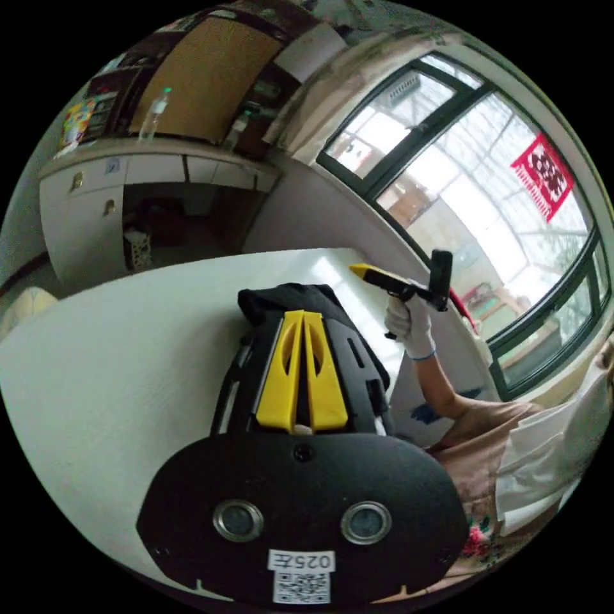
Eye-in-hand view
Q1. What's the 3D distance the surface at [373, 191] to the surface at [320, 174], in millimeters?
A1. 424 millimeters

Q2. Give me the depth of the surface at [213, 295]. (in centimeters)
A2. 24.3 centimeters

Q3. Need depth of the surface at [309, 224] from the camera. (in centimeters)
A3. 117.5 centimeters

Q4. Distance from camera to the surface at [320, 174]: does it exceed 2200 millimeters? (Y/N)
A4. N

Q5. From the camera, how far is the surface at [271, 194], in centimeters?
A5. 122.0 centimeters

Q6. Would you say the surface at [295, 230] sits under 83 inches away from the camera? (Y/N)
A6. Y

